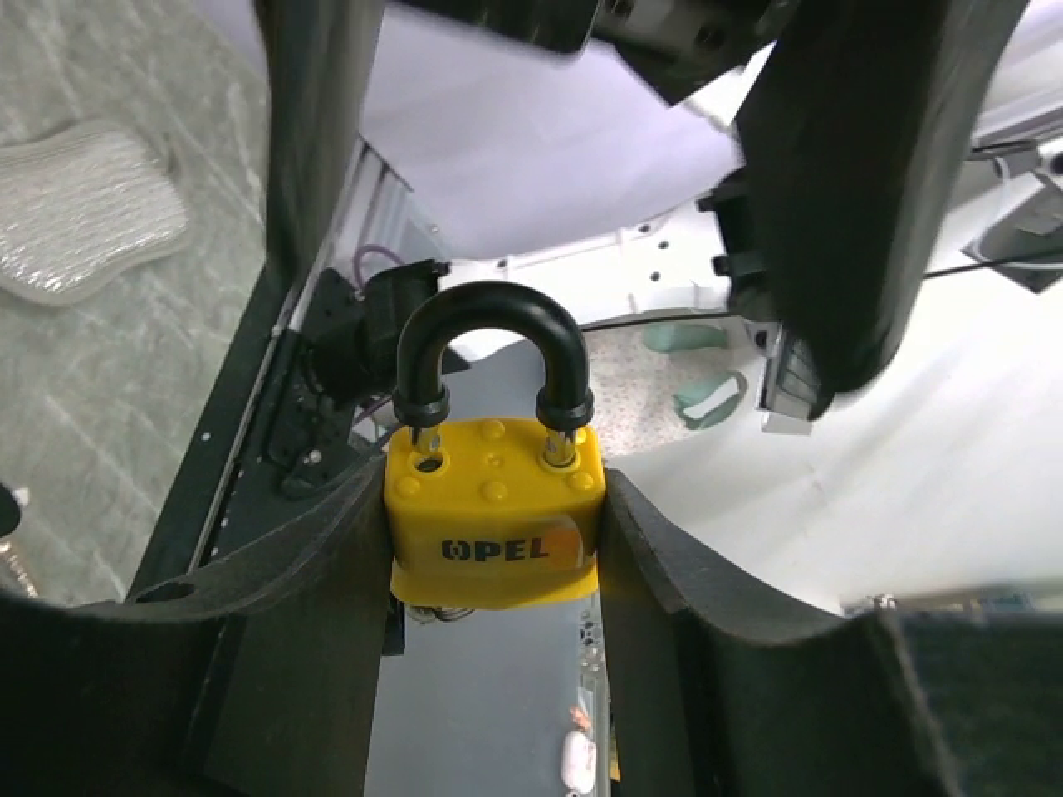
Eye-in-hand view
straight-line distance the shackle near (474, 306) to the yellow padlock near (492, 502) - 4 centimetres
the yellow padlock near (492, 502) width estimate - 4 centimetres
